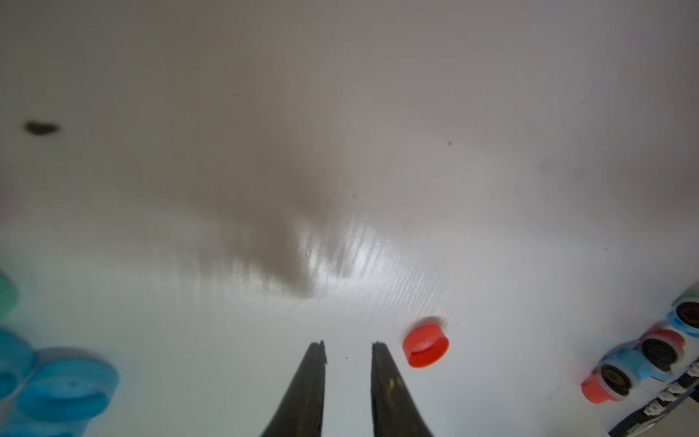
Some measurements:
lateral correction for the small red cap at pixel (426, 345)	Right.
the small red cap at pixel (426, 345) depth along approach from fingertips	3 cm.
